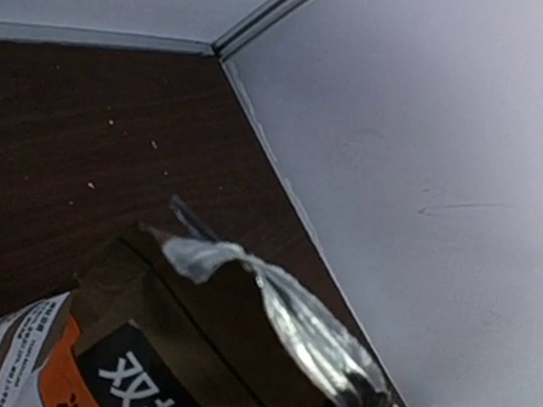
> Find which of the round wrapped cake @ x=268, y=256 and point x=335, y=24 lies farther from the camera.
round wrapped cake not found
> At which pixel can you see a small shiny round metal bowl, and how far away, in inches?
can't see any small shiny round metal bowl
